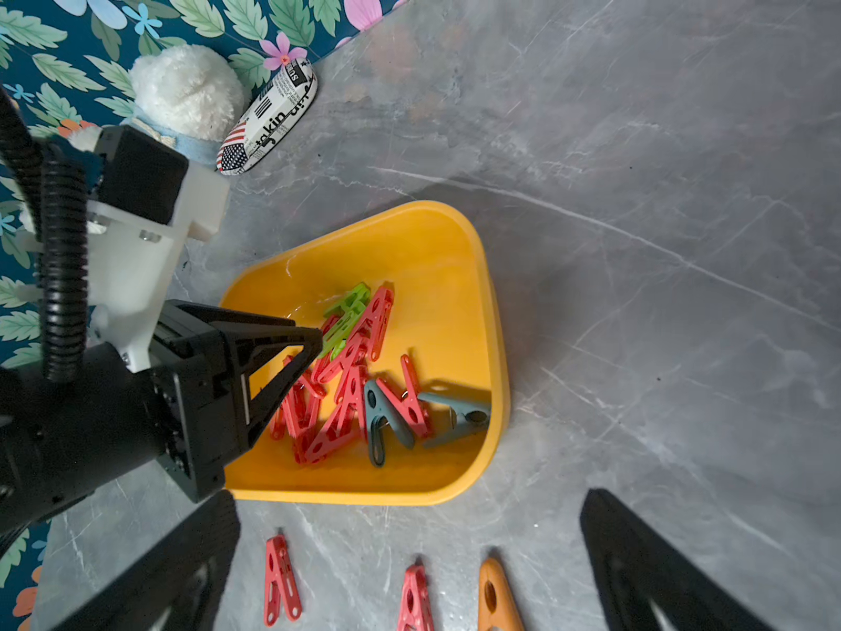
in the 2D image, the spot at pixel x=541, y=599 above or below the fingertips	below
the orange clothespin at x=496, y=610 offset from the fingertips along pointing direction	45 millimetres
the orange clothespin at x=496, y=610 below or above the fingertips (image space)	below
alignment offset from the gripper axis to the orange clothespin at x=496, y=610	right by 54 millimetres / down by 143 millimetres
